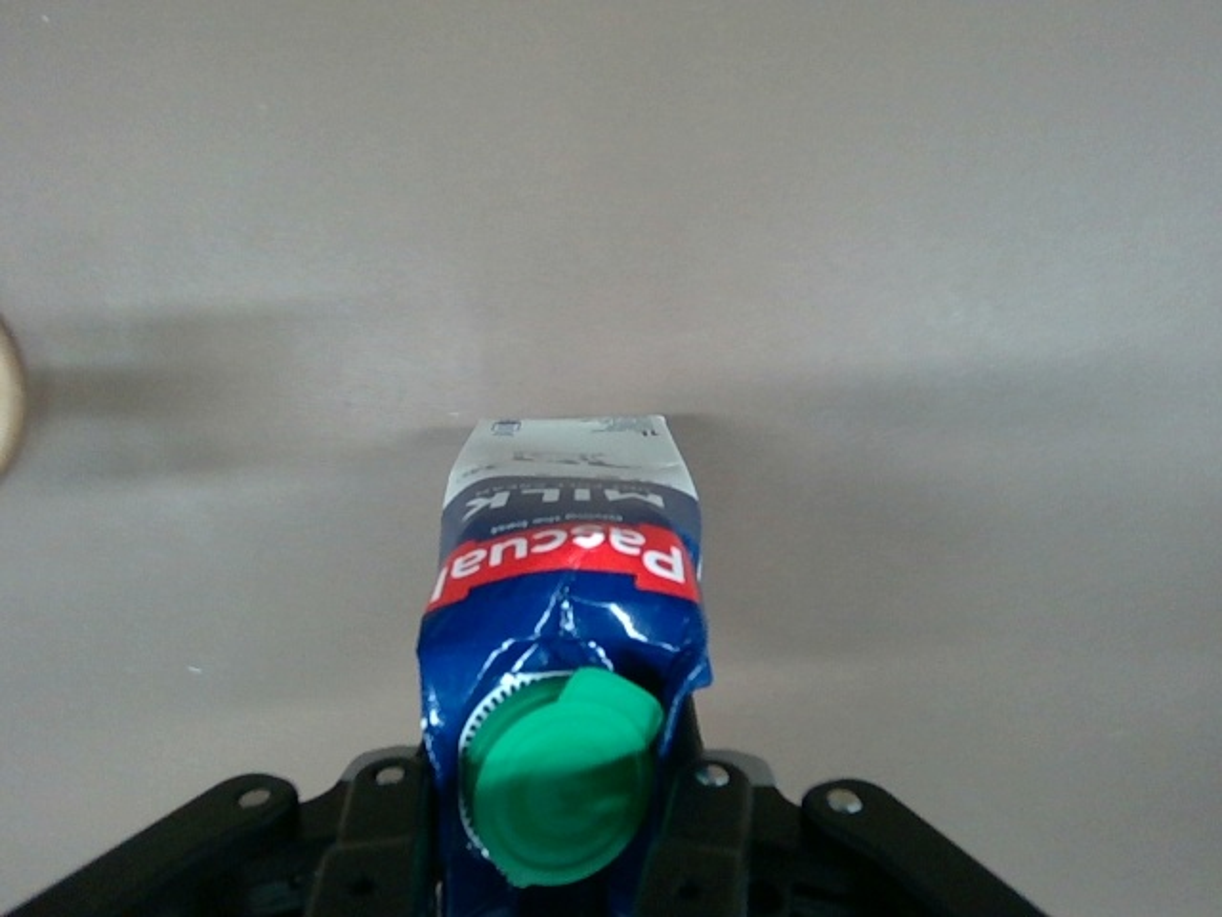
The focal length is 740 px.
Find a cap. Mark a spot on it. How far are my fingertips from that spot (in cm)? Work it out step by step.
Where the fingertips would meet: pixel (570, 746), depth ≈ 16.4 cm
Cap: pixel (558, 780), depth ≈ 11.2 cm
Forward = object depth - fingertip depth = 11.2 - 16.4 = -5.2 cm
Right of the fingertips ≈ 0.1 cm
Down from the fingertips ≈ -1.5 cm
Straight-line distance = sqrt(forward^2 + right^2 + down^2) = sqrt((-5.2)^2 + 0.1^2 + (-1.5)^2) = 5.4 cm
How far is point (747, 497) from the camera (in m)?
0.359
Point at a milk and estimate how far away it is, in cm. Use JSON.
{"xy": [562, 572], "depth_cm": 12.2}
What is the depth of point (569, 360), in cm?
34.6
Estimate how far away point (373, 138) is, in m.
0.330
